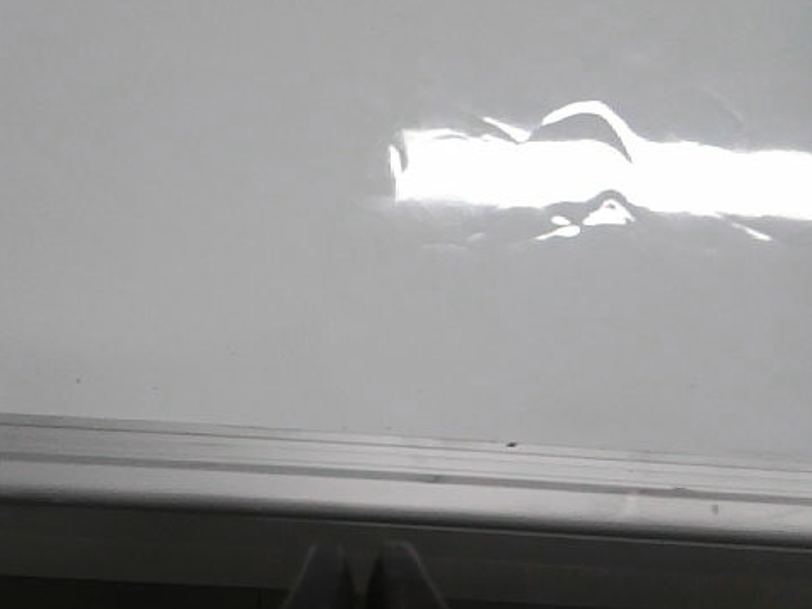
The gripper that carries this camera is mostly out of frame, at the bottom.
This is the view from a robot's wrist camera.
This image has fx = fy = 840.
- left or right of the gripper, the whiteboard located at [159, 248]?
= left
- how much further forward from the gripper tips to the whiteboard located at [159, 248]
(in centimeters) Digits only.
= 12
